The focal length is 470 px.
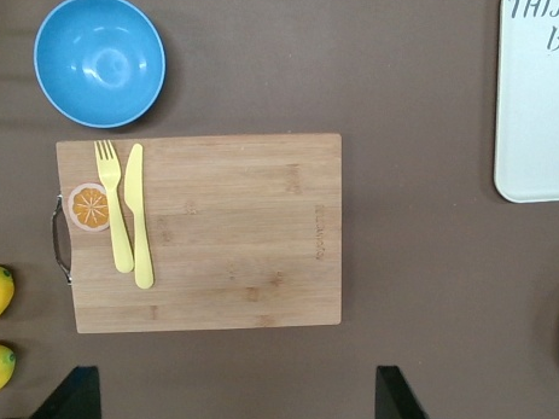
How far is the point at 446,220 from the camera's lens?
0.58 m

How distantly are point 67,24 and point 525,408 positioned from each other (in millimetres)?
743

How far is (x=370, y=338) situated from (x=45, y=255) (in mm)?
420

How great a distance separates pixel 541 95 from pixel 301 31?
29.6 cm

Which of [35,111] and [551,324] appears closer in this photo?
[35,111]

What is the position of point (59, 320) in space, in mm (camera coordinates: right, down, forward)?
(-276, 139, 580)

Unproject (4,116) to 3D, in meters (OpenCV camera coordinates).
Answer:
(-0.319, -0.108, 0.528)

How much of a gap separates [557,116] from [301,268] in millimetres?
357

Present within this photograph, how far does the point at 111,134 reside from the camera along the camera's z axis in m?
0.54

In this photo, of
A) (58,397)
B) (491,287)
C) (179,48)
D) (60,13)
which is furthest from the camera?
(491,287)

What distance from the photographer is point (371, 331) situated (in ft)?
1.99

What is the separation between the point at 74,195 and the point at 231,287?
0.21 meters

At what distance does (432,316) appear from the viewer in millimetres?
607

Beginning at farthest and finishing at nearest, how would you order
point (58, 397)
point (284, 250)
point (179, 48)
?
point (284, 250) > point (179, 48) > point (58, 397)

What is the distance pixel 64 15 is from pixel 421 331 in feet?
1.83

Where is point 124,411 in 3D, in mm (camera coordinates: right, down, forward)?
(-203, 264, 610)

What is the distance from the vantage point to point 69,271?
567mm

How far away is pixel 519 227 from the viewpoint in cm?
59.0

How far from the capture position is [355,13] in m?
0.53

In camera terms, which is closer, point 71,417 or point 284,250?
point 71,417

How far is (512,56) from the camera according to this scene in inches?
21.48

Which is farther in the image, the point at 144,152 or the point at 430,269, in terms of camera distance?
the point at 430,269

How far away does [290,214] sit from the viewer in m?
0.56
